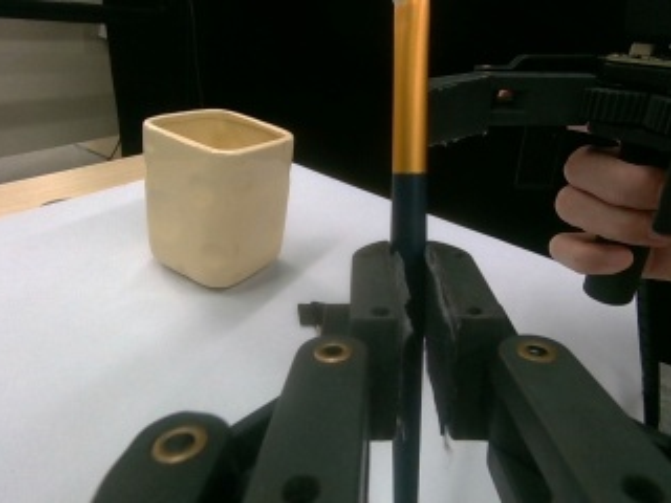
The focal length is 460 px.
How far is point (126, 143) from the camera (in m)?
1.299
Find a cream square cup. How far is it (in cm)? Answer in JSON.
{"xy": [219, 154], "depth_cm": 27.9}
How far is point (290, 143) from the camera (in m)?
0.328
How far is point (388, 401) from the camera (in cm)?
7.4
